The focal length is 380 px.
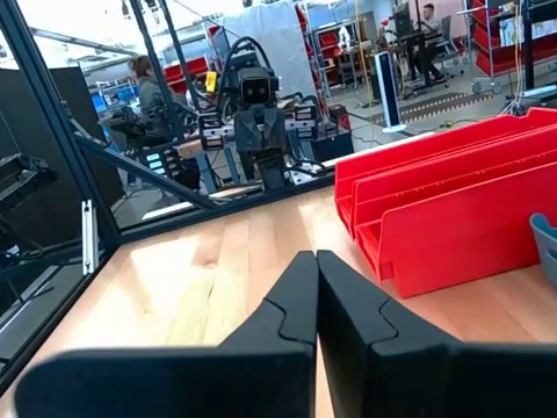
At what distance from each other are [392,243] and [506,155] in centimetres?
19.5

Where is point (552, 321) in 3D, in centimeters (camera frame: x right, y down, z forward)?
(21.2, 8.6, 28.9)

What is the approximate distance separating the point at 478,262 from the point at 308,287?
1.092 feet

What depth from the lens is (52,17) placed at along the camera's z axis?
3746 millimetres

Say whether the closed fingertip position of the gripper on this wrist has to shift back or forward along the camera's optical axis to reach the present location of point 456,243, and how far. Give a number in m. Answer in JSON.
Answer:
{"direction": "forward", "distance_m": 0.240}

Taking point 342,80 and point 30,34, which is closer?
point 30,34

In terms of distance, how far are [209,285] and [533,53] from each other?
16.854 ft

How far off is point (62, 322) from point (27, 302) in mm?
154

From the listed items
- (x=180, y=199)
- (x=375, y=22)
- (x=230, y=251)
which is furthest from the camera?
(x=375, y=22)

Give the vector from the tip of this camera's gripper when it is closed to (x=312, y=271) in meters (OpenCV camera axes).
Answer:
(-0.002, -0.003, -0.015)

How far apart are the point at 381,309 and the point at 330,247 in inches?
18.15

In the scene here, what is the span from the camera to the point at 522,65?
4.131 metres

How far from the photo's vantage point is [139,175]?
78.4 centimetres

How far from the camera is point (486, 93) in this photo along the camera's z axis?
14.765 ft

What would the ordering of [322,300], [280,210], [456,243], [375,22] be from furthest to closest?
[375,22] > [280,210] > [456,243] > [322,300]

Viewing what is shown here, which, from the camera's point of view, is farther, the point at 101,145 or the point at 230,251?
the point at 101,145

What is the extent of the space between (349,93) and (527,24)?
6.477 ft

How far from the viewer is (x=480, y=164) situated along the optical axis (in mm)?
427

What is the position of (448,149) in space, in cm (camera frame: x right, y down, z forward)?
(22.6, -7.9, 50.1)

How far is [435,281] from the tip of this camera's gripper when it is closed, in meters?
0.294

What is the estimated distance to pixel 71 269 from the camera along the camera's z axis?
0.752 m

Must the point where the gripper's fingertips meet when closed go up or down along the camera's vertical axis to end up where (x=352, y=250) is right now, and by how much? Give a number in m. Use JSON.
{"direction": "down", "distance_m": 0.036}

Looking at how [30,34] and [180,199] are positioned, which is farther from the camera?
[180,199]

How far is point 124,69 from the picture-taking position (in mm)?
4074

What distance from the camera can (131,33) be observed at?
3986 mm

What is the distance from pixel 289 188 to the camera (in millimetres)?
797

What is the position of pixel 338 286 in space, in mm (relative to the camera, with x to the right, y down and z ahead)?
(13, 17, 85)
